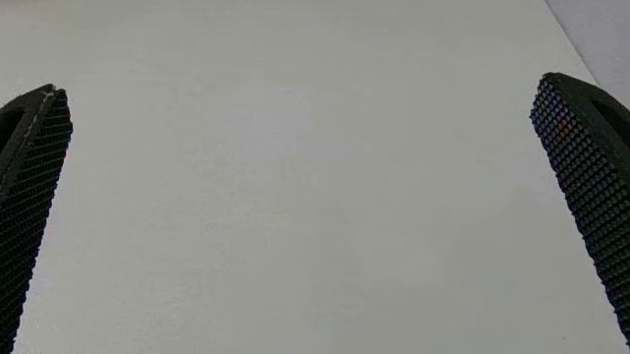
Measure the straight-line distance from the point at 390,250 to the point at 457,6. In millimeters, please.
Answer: 280
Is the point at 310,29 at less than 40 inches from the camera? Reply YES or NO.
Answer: YES
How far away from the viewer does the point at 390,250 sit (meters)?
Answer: 0.351
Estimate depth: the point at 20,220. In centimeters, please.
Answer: 9.2
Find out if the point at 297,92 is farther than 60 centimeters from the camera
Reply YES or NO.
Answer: NO
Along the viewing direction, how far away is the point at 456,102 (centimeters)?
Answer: 45.2
